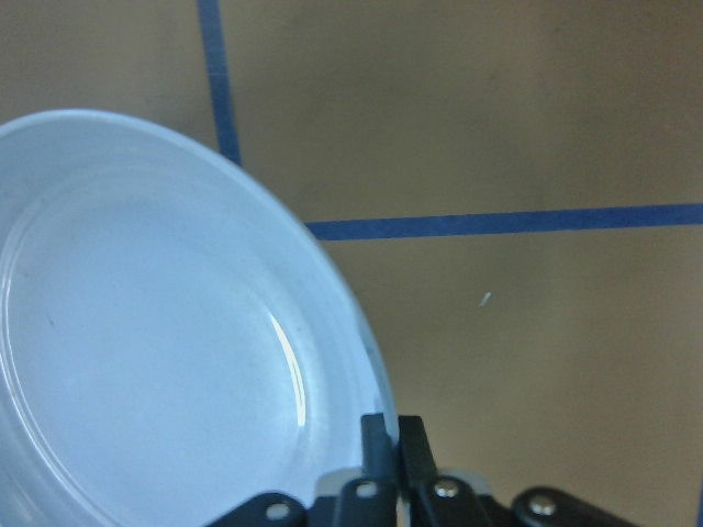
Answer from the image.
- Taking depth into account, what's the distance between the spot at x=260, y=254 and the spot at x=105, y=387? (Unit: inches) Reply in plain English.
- I get 3.4 inches.
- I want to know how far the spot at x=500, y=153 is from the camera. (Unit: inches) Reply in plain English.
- 9.2 inches, roughly.
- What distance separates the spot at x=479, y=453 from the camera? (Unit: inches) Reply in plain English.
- Maybe 10.8 inches.
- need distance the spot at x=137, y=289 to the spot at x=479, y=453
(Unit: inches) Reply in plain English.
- Roughly 7.6 inches in a straight line.
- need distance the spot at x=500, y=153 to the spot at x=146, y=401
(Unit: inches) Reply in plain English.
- Somewhere around 7.3 inches.
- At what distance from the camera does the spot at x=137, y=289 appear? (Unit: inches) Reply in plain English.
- Around 7.6 inches.
